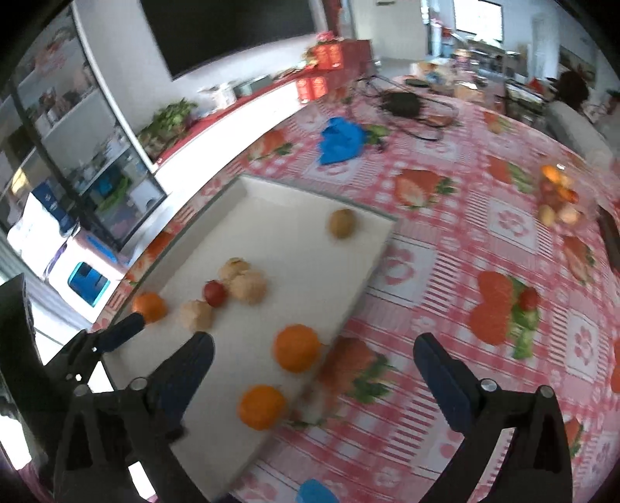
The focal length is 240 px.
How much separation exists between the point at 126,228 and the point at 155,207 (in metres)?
0.238

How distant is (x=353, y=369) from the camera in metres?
0.169

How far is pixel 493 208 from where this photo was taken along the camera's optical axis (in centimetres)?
22.8

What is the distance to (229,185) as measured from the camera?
27.9 cm

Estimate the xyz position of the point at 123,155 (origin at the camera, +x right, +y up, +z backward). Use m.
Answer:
(-1.119, 0.641, -0.967)

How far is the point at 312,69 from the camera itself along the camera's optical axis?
1.837 metres

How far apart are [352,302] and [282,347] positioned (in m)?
0.059

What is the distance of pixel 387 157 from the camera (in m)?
0.310

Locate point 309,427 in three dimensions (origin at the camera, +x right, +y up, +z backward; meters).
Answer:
(-0.002, -0.123, -0.149)

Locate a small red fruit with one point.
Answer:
[528, 298]

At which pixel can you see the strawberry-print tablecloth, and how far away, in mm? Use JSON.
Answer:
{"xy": [446, 271], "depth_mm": 198}

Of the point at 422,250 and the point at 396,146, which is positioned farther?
the point at 396,146

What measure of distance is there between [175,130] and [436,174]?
1644 millimetres

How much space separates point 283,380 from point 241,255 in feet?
0.454

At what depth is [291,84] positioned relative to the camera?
1.720 m

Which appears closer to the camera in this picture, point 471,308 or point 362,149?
point 471,308

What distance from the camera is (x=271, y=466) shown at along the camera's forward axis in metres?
0.133

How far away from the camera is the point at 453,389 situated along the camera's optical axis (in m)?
0.065

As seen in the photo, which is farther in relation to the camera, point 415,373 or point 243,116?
point 243,116
